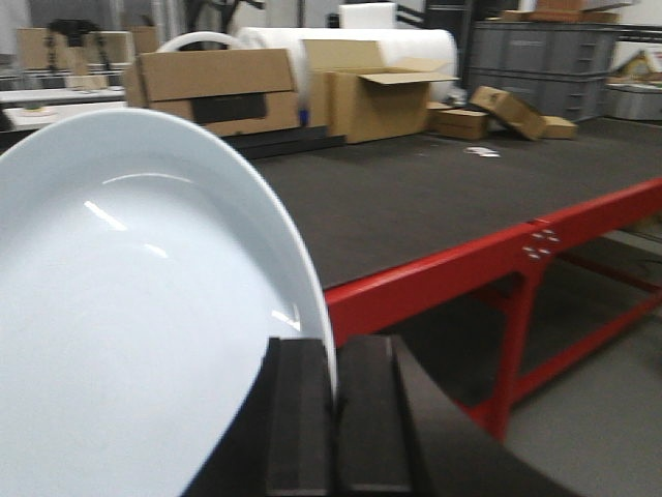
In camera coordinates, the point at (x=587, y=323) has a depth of 2.05 meters.
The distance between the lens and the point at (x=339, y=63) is 1.80 meters.
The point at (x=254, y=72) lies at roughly 1.57 meters from the camera.
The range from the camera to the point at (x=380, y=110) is 1.86 meters.
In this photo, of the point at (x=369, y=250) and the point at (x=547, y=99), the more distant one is the point at (x=547, y=99).
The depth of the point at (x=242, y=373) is 0.17 meters.
